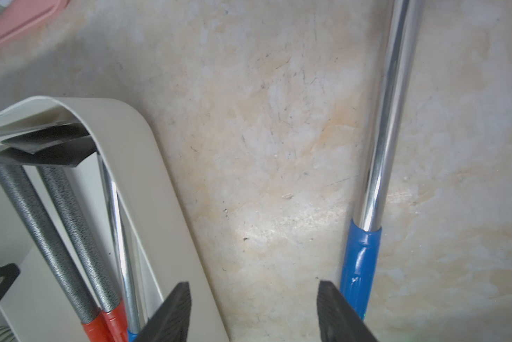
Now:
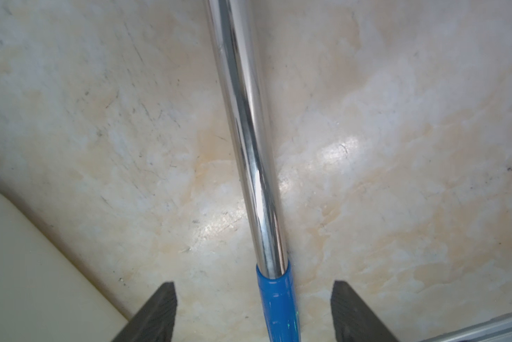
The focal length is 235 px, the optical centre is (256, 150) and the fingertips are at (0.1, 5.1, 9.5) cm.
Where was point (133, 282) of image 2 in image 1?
[234, 215]
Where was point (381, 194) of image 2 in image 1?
[475, 187]
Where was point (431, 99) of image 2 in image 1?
out of view
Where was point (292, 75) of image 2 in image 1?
[426, 70]
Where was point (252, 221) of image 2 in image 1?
[364, 177]
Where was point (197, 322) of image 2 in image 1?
[271, 270]
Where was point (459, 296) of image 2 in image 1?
out of view
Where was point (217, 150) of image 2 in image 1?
[346, 117]
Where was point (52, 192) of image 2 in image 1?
[208, 124]
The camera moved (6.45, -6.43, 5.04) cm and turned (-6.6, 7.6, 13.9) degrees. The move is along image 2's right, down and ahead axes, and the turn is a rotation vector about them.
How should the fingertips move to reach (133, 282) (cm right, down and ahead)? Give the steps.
In image 1: (234, 215)
Lens distortion: small
With the camera's turn undone = (234, 215) rotated by (6.6, -7.6, -13.9) degrees = (216, 195)
Shift in y = 195 − 282 = -87 px
Pixels from centre = 195 − 150 = 45 px
Depth = (focal length × move down − pixels from centre × move ahead) ÷ shift = (235 × (-6.43) − 45 × 5.04) ÷ (-87) = (-1511.05 − 226.8) ÷ (-87) = -1737.85 ÷ (-87) = 20.0 cm
Right of the camera ≈ -10.5 cm
Down from the camera ≈ 10.4 cm
Offset = (right, down, depth) − fingertips = (-10.5, 10.4, 20.0) − (0.1, 5.1, 9.5) = (-10.6, 5.3, 10.5) cm
Would the fingertips close on that exact spot? no
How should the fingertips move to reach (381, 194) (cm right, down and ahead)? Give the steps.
In image 1: (475, 187)
Lens distortion: small
With the camera's turn undone = (475, 187) rotated by (6.6, -7.6, -13.9) degrees = (422, 113)
Shift in y = 113 − 194 = -81 px
Pixels from centre = 113 − 150 = -37 px
Depth = (focal length × move down − pixels from centre × move ahead) ÷ shift = (235 × (-6.43) − (-37) × 5.04) ÷ (-81) = (-1511.05 − (-186.48)) ÷ (-81) = -1324.57 ÷ (-81) = 16.4 cm
Right of the camera ≈ 8.8 cm
Down from the camera ≈ 2.9 cm
Offset = (right, down, depth) − fingertips = (8.8, 2.9, 16.4) − (0.1, 5.1, 9.5) = (8.7, -2.2, 6.9) cm
Would the fingertips close on that exact spot? no
